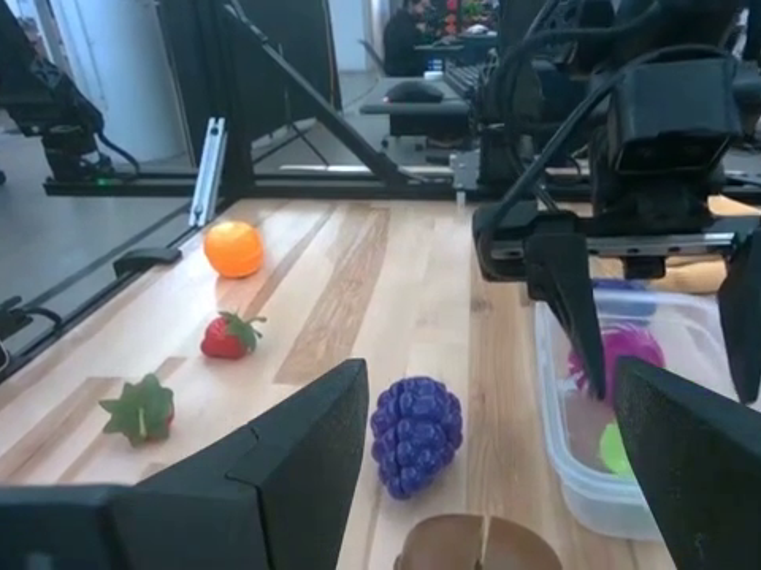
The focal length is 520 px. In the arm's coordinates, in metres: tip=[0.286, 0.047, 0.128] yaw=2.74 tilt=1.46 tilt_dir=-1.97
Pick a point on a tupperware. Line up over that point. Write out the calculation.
Tupperware: pixel (604, 499)
Going straight down, the gripper lands: below the picture
Gap right in the picture ≈ 0.063 m
Gap up in the picture ≈ 0.065 m
Picture right, in the arm's axes = (cos(yaw), sin(yaw)) = (cos(2.74), sin(2.74)) = (-0.920, 0.391)
Picture up, in the arm's axes = (-sin(yaw), cos(yaw)) = (-0.391, -0.920)
Move = gap right · picture right + gap up · picture up = 0.063 · (-0.920, 0.391) + 0.065 · (-0.391, -0.920) = (-0.083, -0.035) m
Target = tip + move = (0.286, 0.047) + (-0.083, -0.035) = (0.203, 0.012) m
Distance to move = √((-0.083)² + (-0.035)²) = 0.090 m
Lined up already (within 0.02 m)? 0.090 ≥ 0.02, so no
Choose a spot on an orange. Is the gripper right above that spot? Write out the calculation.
Orange: pixel (235, 250)
Going straight down, the gripper lands: below the picture
Gap right in the picture ≈ -0.201 m
Gap up in the picture ≈ 0.353 m
Picture right, in the arm's axes = (cos(yaw), sin(yaw)) = (cos(2.74), sin(2.74)) = (-0.920, 0.391)
Picture up, in the arm's axes = (-sin(yaw), cos(yaw)) = (-0.391, -0.920)
Move = gap right · picture right + gap up · picture up = -0.201 · (-0.920, 0.391) + 0.353 · (-0.391, -0.920) = (0.047, -0.403) m
Target = tip + move = (0.286, 0.047) + (0.047, -0.403) = (0.333, -0.356) m
Distance to move = √(0.047² + (-0.403)²) = 0.406 m
Lined up (within 0.02 m)? 0.406 ≥ 0.02, so no
